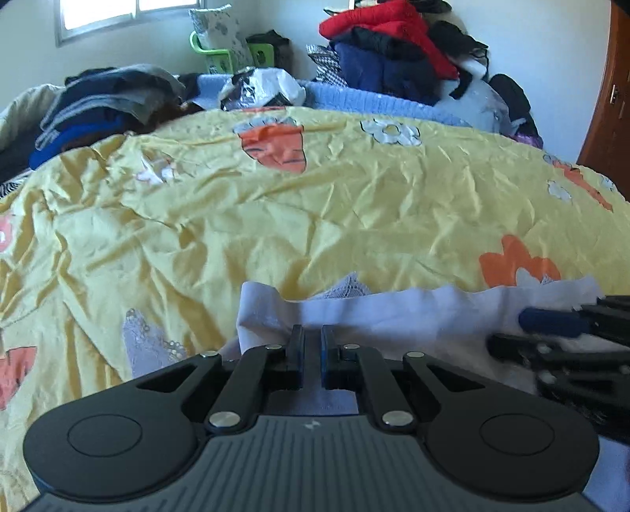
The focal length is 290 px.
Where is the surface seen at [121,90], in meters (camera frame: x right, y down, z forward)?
(-0.306, -0.275, 0.340)

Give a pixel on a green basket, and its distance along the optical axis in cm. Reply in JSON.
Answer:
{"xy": [221, 55], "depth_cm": 139.9}

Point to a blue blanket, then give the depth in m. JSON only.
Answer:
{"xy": [374, 102], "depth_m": 0.523}

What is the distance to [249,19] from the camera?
1769 millimetres

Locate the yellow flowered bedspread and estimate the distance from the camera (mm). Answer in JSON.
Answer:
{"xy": [315, 217], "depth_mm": 240}

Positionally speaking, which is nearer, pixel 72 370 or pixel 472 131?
pixel 72 370

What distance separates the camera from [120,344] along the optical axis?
0.147 meters

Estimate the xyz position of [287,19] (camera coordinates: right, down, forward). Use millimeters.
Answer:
(-190, -1923, 1748)

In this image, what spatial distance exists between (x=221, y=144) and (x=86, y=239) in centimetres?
21.2

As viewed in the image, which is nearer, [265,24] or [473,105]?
[473,105]

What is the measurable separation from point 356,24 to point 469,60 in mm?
591

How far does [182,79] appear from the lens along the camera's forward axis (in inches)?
29.22

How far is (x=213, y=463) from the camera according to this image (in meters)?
0.046

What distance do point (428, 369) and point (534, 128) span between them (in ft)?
6.178

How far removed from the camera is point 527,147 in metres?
0.450

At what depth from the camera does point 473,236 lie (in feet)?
0.754

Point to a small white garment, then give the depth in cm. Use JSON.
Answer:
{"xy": [394, 311], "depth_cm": 16.5}

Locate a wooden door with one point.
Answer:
[610, 99]

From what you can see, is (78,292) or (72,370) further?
(78,292)

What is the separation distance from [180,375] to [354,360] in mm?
56

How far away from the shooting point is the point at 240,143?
1.142 ft

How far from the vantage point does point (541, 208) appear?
28.8 centimetres
